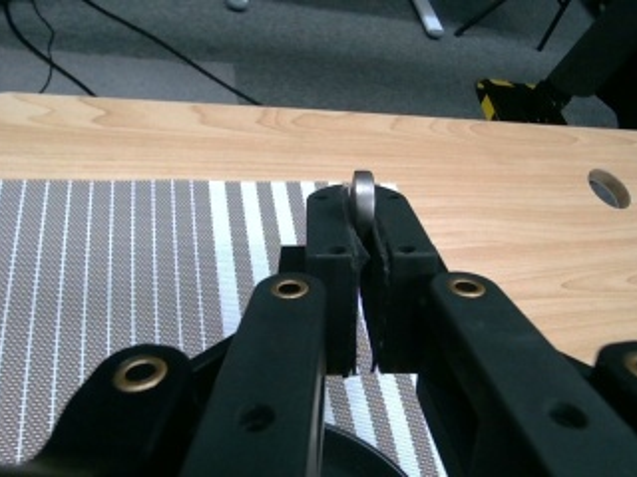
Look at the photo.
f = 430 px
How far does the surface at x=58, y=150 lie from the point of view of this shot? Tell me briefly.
Roughly 293 mm.
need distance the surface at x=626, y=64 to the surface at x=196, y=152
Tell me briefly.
It comes to 1520 mm.
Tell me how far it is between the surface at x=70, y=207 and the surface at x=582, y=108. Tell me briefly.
Straight line: 1824 mm.
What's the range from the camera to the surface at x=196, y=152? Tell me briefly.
Roughly 321 mm from the viewpoint.
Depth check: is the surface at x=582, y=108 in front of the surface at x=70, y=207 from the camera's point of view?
no
